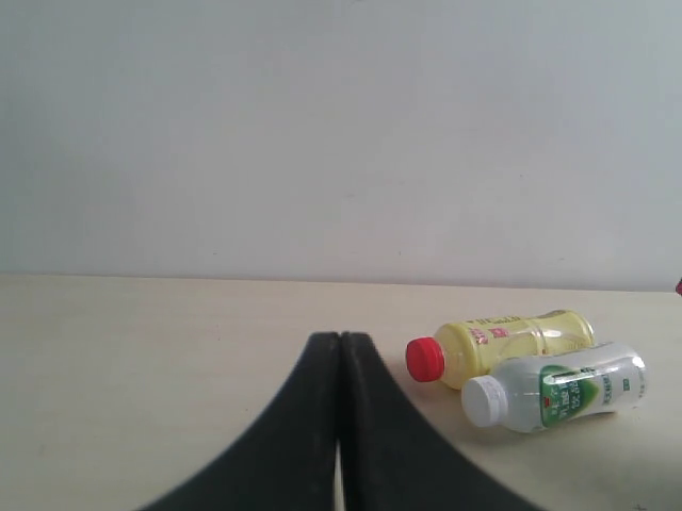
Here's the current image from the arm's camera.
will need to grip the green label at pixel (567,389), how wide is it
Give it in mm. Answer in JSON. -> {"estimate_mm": 41}
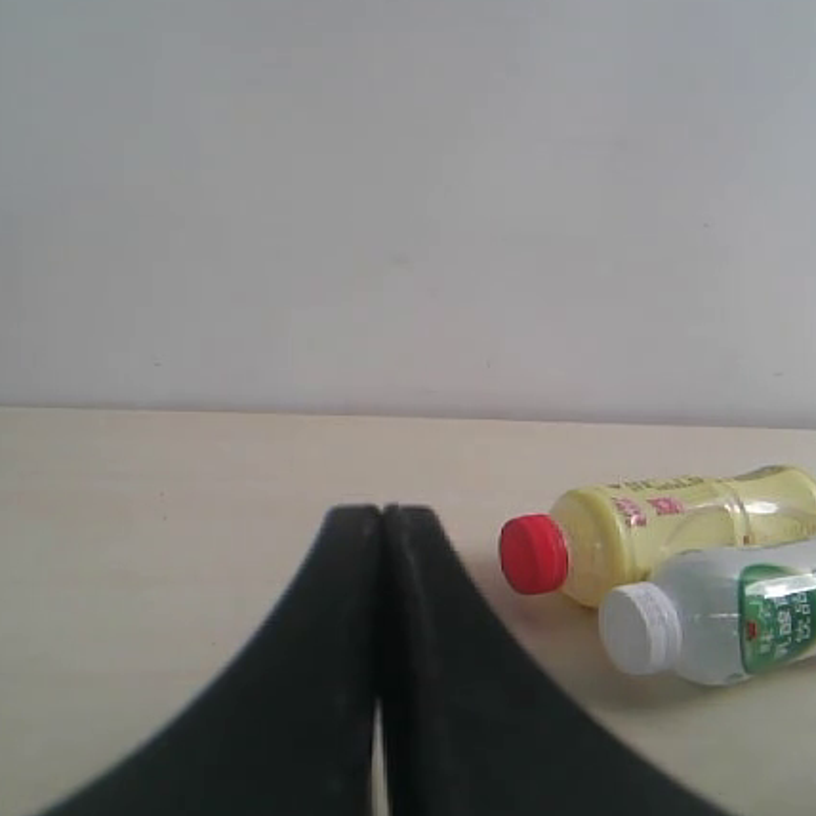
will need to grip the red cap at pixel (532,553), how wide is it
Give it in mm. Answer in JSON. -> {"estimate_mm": 38}
